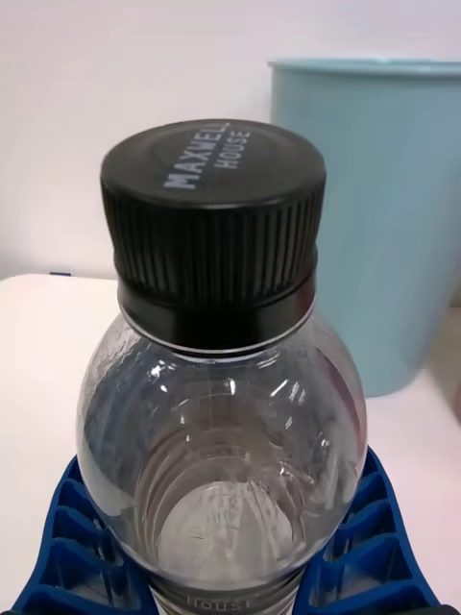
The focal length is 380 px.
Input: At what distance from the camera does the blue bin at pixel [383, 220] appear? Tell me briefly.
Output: 0.213 m from the camera.
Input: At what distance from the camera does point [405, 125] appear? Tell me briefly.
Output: 0.183 m from the camera.
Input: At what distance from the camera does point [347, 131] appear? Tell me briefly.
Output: 0.194 m from the camera.
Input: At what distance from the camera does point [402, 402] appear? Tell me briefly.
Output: 0.300 m from the camera.
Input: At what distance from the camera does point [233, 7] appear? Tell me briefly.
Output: 0.293 m from the camera.
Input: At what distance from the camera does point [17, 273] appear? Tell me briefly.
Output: 0.460 m from the camera.
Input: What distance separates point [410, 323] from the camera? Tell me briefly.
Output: About 0.259 m from the camera.
